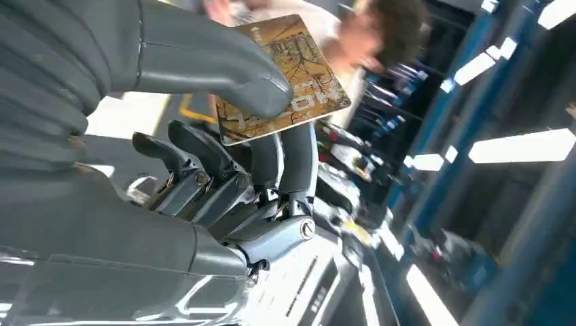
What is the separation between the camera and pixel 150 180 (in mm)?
2233

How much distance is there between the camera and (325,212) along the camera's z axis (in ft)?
6.489

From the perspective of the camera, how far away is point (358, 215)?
2.133 metres

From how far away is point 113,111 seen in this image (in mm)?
582

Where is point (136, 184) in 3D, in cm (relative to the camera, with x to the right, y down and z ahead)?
(-108.8, 13.9, 210.2)

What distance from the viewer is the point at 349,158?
4266 mm

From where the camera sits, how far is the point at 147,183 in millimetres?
2210

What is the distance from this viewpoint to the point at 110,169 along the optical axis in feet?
5.921

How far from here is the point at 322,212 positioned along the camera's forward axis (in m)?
1.984

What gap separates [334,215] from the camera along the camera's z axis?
1956mm
